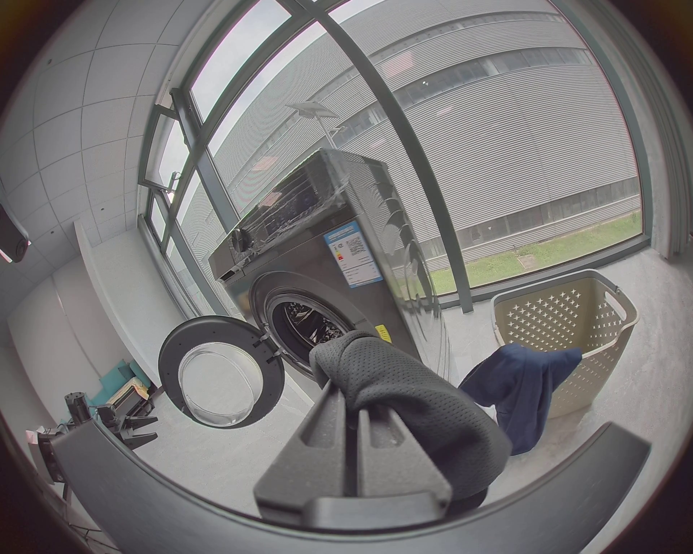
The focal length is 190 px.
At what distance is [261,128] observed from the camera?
1.04 m

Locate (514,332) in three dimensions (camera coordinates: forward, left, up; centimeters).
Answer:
(46.7, -54.4, -18.2)

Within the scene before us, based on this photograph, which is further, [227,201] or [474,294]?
[227,201]

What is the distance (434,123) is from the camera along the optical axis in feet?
2.32

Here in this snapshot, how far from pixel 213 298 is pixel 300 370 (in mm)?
2584

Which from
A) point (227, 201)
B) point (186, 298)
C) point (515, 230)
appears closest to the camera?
point (515, 230)

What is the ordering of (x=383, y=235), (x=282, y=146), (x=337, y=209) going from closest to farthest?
1. (x=337, y=209)
2. (x=383, y=235)
3. (x=282, y=146)

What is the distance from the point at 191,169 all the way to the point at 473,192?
2.49 meters

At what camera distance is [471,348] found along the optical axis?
2.347 ft

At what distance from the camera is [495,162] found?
0.67 meters

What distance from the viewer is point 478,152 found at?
687mm

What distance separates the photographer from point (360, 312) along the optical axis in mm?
371

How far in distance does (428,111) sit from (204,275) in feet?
10.30

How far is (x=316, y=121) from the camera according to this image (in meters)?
0.89

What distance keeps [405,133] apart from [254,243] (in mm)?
762

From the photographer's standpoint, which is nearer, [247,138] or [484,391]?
[484,391]

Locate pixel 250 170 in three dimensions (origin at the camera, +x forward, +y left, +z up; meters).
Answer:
(1.237, 0.748, 0.822)

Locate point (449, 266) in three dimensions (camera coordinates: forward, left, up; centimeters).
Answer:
(99.1, -58.5, 5.5)

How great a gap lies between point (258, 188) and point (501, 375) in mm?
1673

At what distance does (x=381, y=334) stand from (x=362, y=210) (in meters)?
0.24

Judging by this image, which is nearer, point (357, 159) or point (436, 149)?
point (357, 159)

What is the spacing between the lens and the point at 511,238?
0.79 metres

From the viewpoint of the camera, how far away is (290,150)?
1.05 meters
